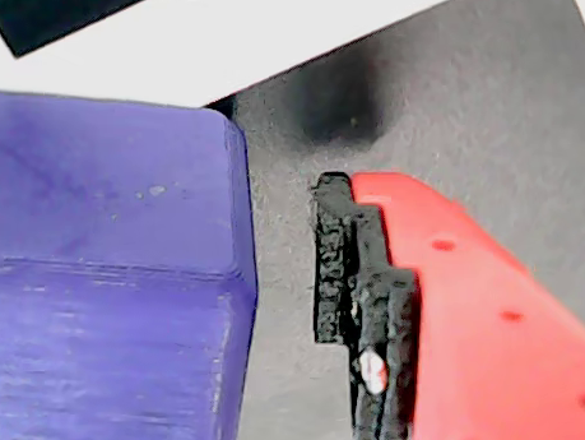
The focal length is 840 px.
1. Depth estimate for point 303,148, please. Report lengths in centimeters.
12.4 centimeters
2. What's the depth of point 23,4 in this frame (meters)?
0.109 meters
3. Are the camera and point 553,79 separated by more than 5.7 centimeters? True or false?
True
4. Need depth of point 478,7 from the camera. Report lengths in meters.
0.115 meters
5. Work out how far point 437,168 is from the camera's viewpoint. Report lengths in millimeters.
128 millimeters
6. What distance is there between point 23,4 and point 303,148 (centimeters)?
4.4 centimeters
